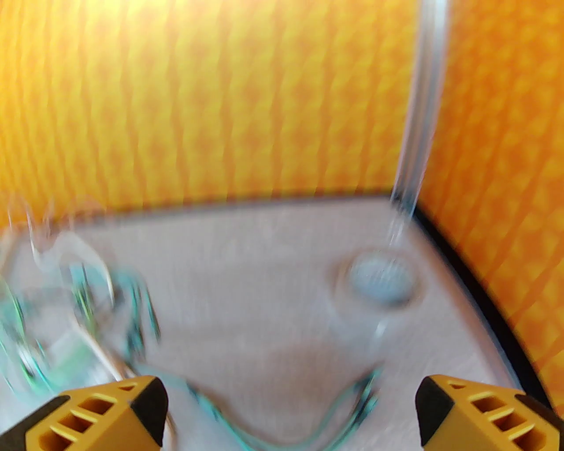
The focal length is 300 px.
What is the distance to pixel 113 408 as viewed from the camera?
0.063 meters

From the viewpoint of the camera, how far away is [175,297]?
31.4 cm

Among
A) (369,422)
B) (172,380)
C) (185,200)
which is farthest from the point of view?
(185,200)

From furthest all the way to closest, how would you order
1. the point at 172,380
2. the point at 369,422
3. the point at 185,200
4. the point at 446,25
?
the point at 185,200 > the point at 446,25 > the point at 172,380 > the point at 369,422

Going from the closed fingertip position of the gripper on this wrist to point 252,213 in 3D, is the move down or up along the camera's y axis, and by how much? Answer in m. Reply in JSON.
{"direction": "up", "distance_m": 0.088}

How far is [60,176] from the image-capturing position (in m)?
0.399

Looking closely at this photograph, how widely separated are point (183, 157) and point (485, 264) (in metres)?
0.480

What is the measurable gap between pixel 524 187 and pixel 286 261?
1.040 ft

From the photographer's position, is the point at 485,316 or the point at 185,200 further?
the point at 185,200

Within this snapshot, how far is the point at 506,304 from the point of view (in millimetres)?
292

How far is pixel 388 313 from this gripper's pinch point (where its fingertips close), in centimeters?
18.4

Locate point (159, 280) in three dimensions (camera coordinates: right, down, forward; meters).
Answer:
(-0.148, 0.049, 0.334)

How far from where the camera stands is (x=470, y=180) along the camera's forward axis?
1.168ft

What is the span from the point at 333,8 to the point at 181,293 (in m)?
0.438

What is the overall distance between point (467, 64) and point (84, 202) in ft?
2.188

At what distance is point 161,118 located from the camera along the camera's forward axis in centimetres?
38.7

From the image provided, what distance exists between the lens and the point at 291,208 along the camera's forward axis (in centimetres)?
45.4

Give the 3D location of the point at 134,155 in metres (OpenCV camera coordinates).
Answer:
(-0.236, -0.135, 0.412)

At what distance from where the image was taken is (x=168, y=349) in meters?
0.261

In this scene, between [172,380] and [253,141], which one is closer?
[172,380]

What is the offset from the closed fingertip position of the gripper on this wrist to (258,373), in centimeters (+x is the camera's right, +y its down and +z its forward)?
(-2.3, 7.2, 15.8)

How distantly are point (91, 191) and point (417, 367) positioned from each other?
0.544 m

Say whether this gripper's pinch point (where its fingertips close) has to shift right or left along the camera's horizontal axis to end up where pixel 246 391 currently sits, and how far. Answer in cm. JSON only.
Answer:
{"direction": "left", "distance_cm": 3.3}

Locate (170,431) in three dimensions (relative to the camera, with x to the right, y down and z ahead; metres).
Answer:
(-0.094, 0.162, 0.195)

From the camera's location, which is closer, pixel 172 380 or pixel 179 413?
pixel 179 413

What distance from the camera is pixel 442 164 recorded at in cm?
41.8

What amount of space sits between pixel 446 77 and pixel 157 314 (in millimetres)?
522
